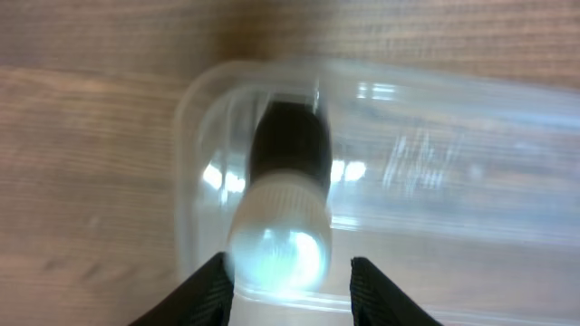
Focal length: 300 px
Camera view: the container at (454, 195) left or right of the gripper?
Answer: right
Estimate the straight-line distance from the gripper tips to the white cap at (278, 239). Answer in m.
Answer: 0.024
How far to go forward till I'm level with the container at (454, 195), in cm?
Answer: 10.5
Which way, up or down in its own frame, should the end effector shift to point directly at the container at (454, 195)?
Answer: down
